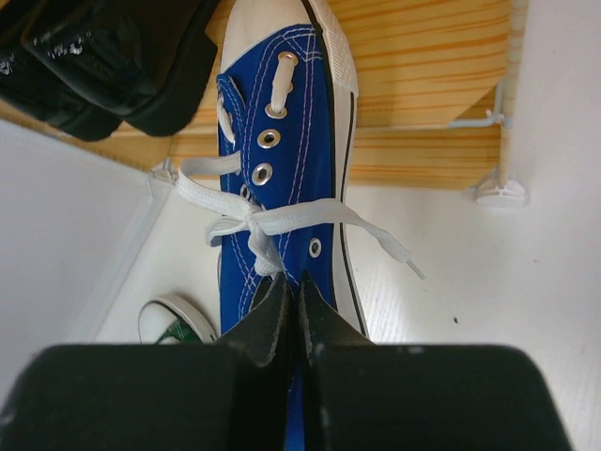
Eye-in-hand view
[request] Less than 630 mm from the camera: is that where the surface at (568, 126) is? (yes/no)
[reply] Yes
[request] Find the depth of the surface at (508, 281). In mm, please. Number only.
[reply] 310
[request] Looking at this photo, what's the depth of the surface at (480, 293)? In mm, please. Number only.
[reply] 318
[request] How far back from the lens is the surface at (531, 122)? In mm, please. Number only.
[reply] 321
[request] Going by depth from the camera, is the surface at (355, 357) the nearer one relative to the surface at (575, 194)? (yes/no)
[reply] Yes
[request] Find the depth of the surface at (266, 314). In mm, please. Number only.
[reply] 97
